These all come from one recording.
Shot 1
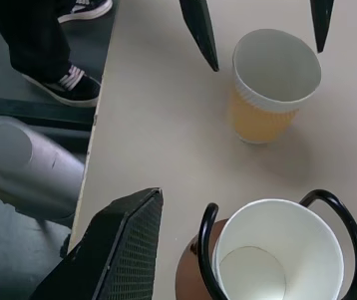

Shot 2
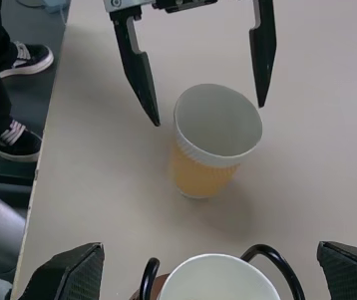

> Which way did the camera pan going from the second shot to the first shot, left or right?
Left.
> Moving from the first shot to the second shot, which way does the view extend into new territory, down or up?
Up.
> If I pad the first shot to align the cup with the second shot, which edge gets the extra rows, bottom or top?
Top.
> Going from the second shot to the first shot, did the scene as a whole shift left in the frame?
No.
